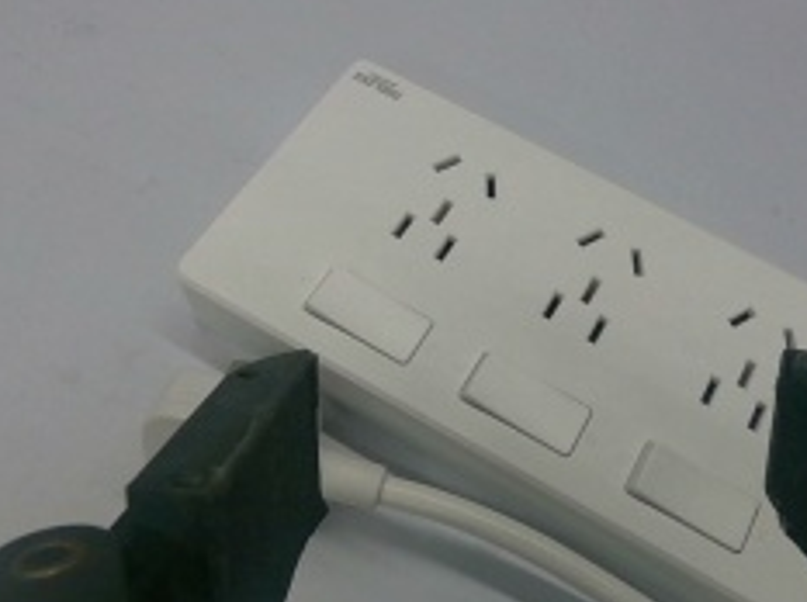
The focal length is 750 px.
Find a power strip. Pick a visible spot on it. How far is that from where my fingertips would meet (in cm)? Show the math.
Where the fingertips would meet: at (535, 413), depth ≈ 11.2 cm
Power strip: at (545, 333), depth ≈ 18.6 cm
Forward = object depth - fingertip depth = 18.6 - 11.2 = 7.4 cm
Right of the fingertips ≈ 0.8 cm
Down from the fingertips ≈ -1.4 cm
Distance = √(forward² + right² + down²) = √(7.4² + 0.8² + (-1.4)²) = 7.6 cm
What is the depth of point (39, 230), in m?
0.21
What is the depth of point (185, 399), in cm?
16.1
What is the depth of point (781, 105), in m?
0.25
